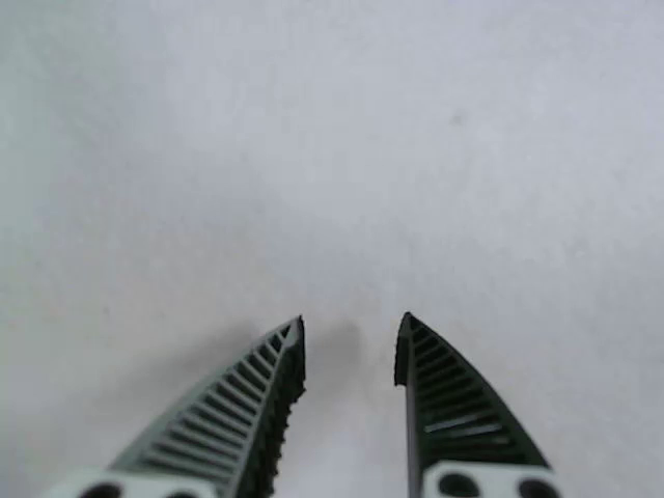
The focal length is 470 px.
How far into the scene is the surface at column 213, row 178, counting from the camera? Give it in cm. Answer in JSON. Answer: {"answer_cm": 13.7}
What is the depth value of the surface at column 503, row 163? Give it in cm. Answer in JSON. Answer: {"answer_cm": 14.2}
From the camera's point of view, is the surface at column 637, row 465 more than 30 cm away? Answer in JSON. Answer: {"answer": false}
how far away is the surface at column 392, row 149 from the camera in this shot
Give it in cm. Answer in JSON. Answer: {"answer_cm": 14.1}
